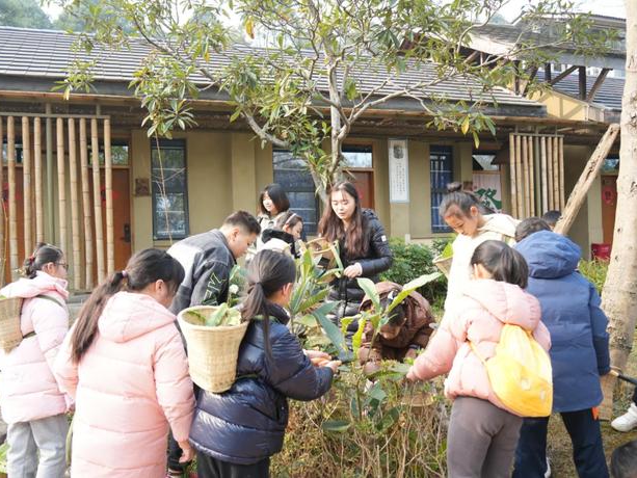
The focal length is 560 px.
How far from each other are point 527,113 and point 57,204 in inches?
356

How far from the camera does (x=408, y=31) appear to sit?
219 inches

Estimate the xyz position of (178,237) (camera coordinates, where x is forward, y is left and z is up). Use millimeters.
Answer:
(10130, 2556, 28)

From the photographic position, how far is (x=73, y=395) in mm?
2682

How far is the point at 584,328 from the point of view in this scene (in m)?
2.99

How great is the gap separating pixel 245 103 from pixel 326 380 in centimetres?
419

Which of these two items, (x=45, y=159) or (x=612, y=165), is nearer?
(x=45, y=159)

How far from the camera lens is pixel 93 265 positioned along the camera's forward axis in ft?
29.4

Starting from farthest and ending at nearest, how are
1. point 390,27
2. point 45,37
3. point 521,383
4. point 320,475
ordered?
1. point 45,37
2. point 390,27
3. point 320,475
4. point 521,383

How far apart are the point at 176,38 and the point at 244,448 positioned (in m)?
5.29

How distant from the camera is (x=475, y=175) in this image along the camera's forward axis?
12.3 m

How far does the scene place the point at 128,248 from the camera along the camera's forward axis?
10074mm

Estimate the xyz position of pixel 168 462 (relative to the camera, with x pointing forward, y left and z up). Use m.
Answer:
(3.06, 0.82, -1.23)

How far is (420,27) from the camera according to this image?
5.52m

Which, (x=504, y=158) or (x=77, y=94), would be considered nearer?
(x=77, y=94)

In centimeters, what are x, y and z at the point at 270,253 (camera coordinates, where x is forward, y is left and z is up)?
(234, 20, -6)

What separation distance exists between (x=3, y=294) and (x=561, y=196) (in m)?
10.2

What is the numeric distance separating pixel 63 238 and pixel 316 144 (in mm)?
3965

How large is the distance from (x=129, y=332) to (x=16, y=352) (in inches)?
46.9

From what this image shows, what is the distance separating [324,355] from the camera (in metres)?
2.72

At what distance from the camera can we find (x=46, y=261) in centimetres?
327

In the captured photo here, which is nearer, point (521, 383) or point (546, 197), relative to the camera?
point (521, 383)

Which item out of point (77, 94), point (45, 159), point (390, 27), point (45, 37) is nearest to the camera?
point (390, 27)
